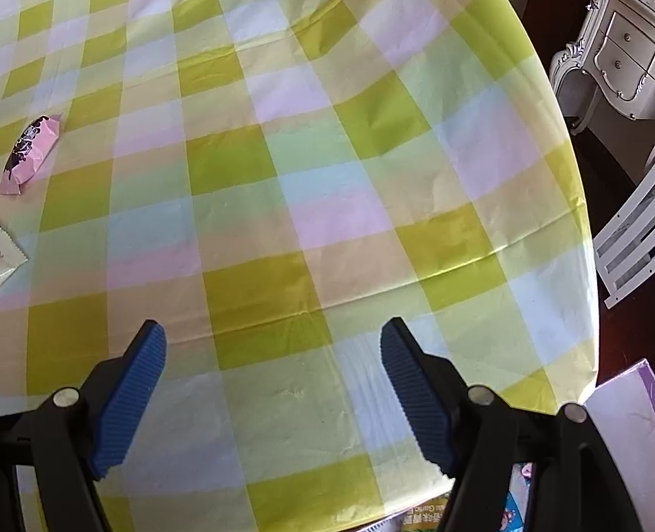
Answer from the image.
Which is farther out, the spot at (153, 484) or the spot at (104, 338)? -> spot at (104, 338)
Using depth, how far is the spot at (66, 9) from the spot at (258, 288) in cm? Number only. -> 46.3
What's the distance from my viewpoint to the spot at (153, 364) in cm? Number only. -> 9.6
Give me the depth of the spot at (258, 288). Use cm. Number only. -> 18.4
